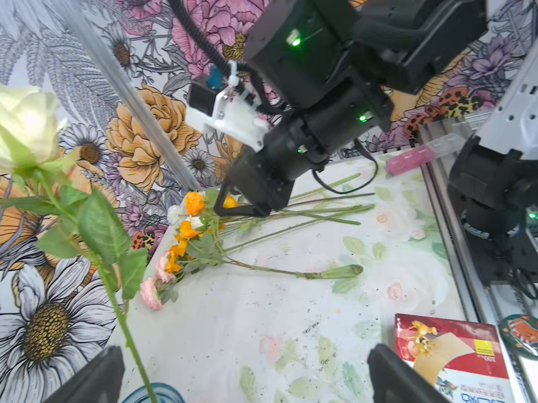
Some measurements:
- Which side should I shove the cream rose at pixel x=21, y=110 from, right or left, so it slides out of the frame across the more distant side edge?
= left
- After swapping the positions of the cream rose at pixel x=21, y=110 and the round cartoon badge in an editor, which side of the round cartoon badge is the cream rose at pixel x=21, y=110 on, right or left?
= right
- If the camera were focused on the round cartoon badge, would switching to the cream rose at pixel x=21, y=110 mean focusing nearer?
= yes
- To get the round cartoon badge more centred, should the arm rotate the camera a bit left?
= no
